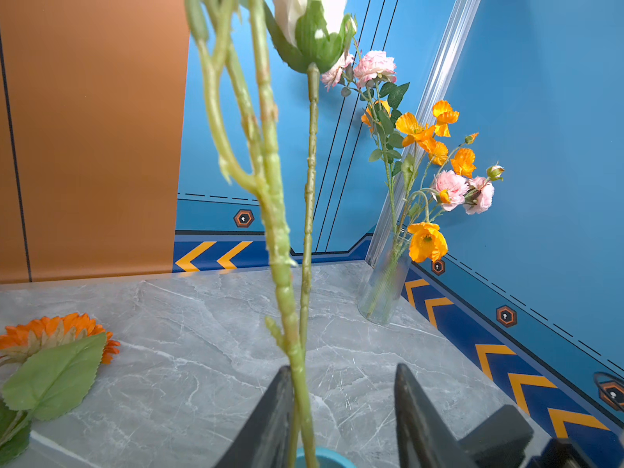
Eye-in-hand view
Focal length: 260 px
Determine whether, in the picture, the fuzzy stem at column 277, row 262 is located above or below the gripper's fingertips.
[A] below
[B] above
[B] above
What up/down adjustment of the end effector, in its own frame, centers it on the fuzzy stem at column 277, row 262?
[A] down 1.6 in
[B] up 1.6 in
[B] up 1.6 in
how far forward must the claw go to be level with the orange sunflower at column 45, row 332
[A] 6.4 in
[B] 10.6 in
[A] 6.4 in
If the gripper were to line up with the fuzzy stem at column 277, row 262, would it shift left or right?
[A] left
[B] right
[A] left
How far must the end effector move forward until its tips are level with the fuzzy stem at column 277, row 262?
0.3 in
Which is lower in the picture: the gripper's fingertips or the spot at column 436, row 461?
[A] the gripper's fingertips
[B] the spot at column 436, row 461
[B] the spot at column 436, row 461
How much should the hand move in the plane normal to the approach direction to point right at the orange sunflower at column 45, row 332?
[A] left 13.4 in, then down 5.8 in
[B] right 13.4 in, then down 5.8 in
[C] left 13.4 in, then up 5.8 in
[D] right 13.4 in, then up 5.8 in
[A] left 13.4 in, then down 5.8 in
